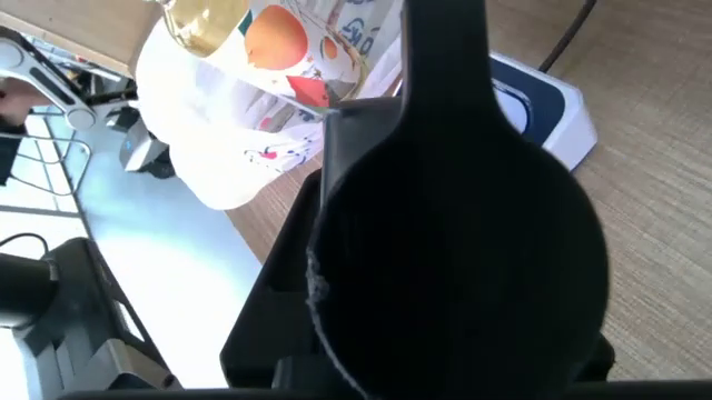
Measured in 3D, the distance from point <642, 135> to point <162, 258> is 72.2 inches.
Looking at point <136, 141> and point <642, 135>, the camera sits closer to point <642, 135>.
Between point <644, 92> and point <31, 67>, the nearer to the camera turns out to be point <644, 92>.
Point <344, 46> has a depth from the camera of 10.9 inches.
